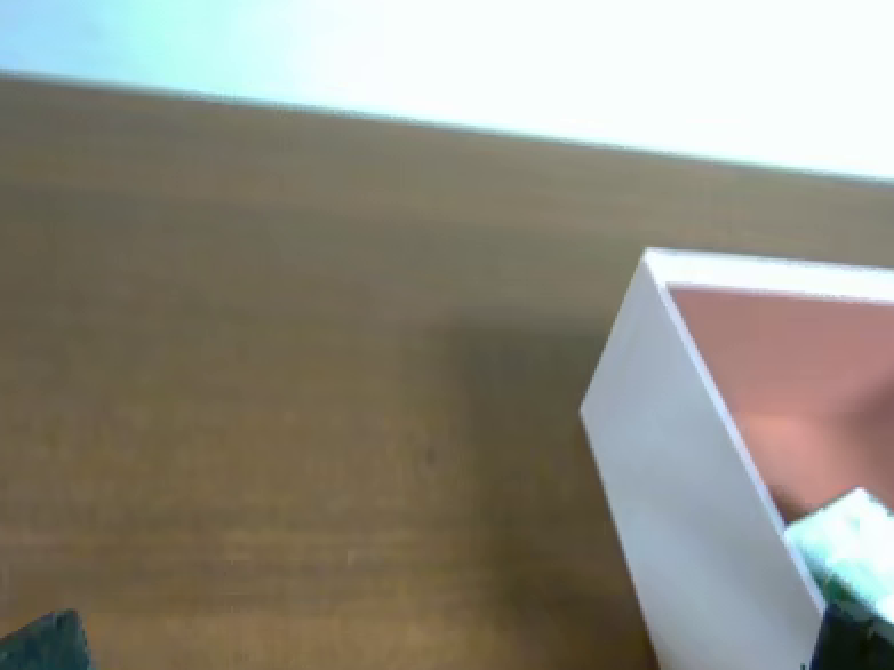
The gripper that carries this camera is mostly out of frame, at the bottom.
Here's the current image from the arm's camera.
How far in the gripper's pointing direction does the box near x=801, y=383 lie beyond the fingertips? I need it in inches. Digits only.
10.0
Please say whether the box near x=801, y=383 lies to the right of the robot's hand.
yes
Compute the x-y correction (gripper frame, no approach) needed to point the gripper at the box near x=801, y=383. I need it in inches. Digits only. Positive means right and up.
6.5, -3.3
